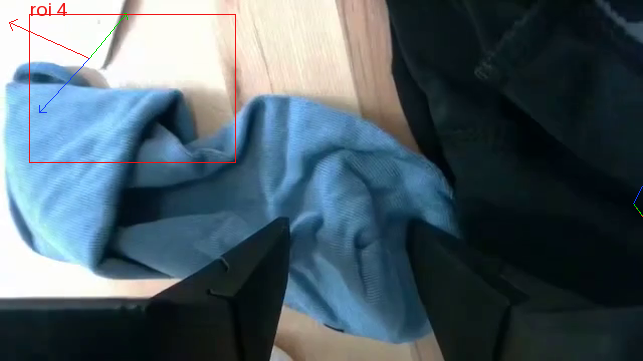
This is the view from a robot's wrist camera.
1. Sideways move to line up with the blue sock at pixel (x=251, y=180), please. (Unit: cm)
3.5 left
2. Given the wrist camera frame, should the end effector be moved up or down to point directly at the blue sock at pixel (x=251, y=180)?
up
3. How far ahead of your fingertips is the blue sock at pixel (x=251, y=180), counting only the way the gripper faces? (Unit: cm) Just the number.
1.1
